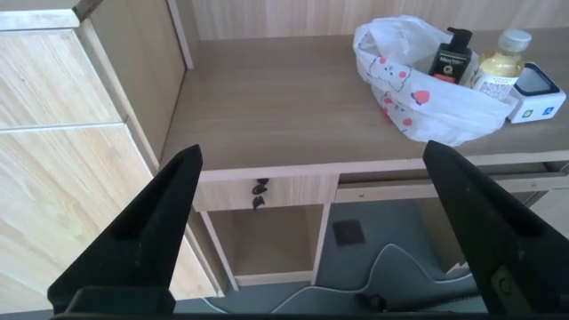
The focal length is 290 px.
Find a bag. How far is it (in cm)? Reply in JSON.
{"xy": [439, 111], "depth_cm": 49.7}
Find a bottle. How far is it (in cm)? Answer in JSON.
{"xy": [494, 78], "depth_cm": 47.5}
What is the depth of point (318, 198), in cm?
60.6
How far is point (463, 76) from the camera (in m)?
0.604
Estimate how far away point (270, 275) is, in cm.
96.6
